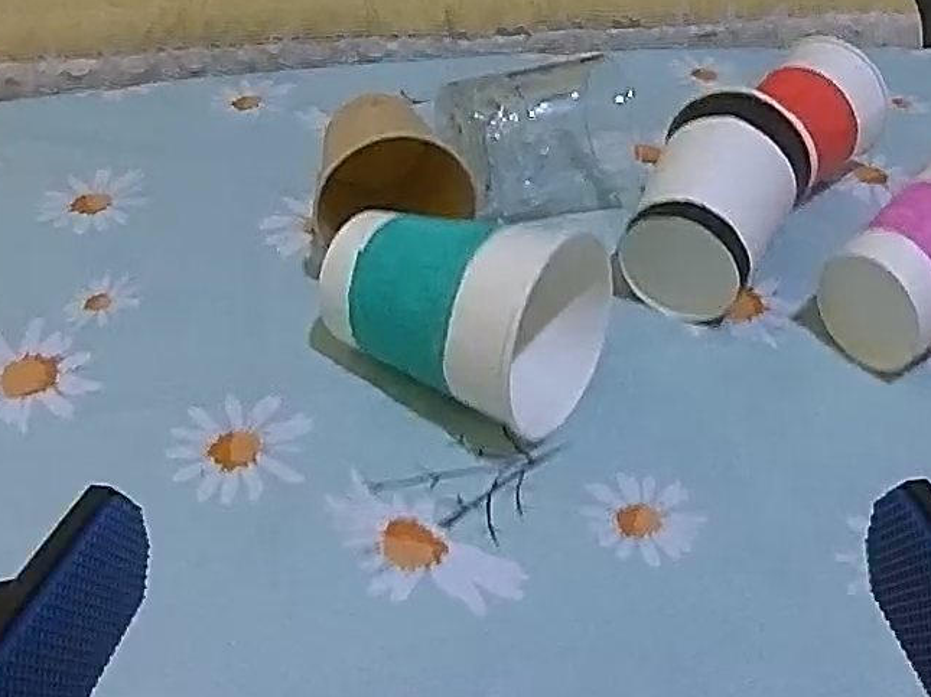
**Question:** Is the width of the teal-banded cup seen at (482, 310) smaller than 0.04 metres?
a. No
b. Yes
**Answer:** a. No

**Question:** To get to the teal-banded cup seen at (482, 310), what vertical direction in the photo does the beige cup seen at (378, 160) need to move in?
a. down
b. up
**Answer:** a. down

